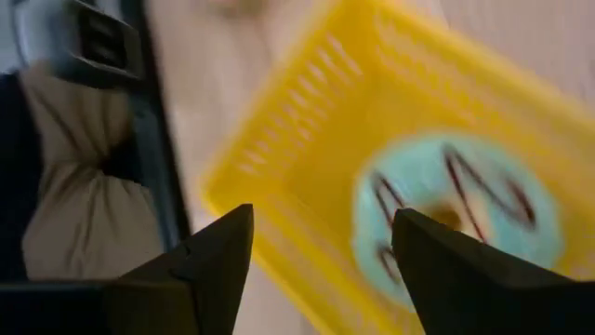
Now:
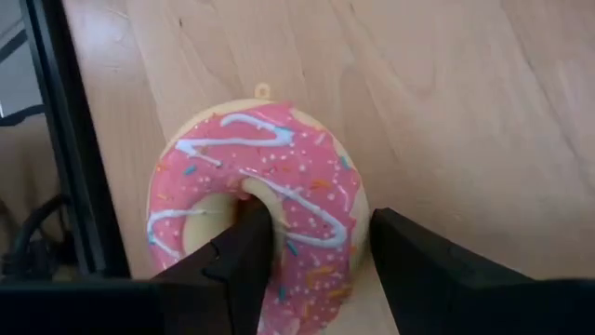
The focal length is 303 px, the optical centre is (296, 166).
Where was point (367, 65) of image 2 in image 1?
out of view
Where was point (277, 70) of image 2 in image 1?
out of view
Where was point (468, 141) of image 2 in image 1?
out of view
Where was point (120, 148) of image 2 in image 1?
out of view
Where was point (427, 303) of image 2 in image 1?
on the gripper
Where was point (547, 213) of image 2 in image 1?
out of view
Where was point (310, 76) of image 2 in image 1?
out of view
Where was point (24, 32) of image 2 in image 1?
out of view
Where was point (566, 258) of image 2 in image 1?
out of view
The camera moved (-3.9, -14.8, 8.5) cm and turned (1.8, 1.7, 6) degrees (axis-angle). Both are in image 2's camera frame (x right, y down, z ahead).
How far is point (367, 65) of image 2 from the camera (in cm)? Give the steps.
In image 1: out of view, so can't triangulate
Depth ≈ 10.7 cm
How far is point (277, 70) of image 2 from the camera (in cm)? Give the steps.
In image 1: out of view, so can't triangulate
Depth ≈ 12.0 cm
